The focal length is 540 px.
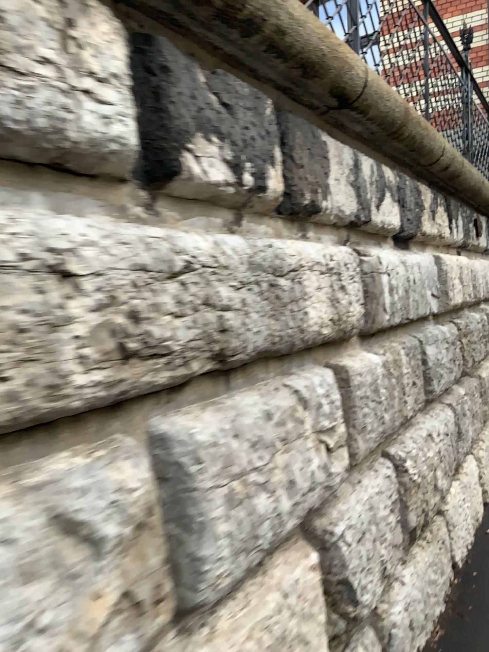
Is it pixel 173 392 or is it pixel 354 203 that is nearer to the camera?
pixel 173 392

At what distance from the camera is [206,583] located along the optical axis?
1.13 metres

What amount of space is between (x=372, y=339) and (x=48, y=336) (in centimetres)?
174

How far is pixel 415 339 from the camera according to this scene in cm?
268

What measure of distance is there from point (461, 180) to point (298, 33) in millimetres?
2323

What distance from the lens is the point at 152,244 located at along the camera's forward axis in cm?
108

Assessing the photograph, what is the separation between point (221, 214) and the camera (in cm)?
147

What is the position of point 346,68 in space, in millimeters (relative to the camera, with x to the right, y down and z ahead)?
(339, -824, 1793)

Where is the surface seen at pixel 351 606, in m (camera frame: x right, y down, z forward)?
(0.35, 0.92, 1.75)

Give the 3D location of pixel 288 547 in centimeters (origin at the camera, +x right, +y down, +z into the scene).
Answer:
(12, 62, 148)

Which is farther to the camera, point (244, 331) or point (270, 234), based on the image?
point (270, 234)

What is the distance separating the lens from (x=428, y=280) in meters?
2.80

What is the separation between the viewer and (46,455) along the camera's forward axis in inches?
35.5

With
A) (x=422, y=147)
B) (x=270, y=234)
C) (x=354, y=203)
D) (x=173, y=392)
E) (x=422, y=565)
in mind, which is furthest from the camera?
(x=422, y=147)

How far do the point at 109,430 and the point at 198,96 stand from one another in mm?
801

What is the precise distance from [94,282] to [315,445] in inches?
36.3

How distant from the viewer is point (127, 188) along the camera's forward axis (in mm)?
1145

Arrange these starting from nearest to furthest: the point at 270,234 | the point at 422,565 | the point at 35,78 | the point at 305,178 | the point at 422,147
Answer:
the point at 35,78 < the point at 270,234 < the point at 305,178 < the point at 422,565 < the point at 422,147

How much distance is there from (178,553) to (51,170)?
0.78m

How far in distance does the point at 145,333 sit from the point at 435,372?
2.32 meters

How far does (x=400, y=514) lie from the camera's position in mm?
2219

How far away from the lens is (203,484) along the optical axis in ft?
3.72

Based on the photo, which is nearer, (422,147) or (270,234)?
(270,234)
